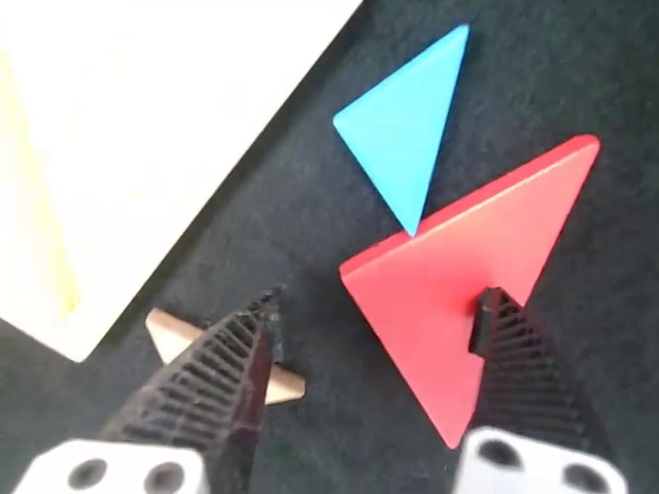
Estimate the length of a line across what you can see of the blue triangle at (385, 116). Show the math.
Real size ~ 2.3 cm
Edge pixels: (347, 106), (443, 131)
Size in pixels = sqrt((443 - 347)**2 + (131 - 106)**2) = 99 px
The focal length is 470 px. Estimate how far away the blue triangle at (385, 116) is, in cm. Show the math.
Distance from the camera = focal length * real size / size in pixels = 470 * 2.3 / 99 = 10.9 cm
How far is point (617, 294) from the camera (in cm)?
13.2
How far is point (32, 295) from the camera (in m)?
0.125
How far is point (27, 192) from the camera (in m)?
0.113
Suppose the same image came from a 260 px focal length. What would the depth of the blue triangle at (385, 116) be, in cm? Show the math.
Distance from the camera = focal length * real size / size in pixels = 260 * 2.3 / 99 = 6.0 cm
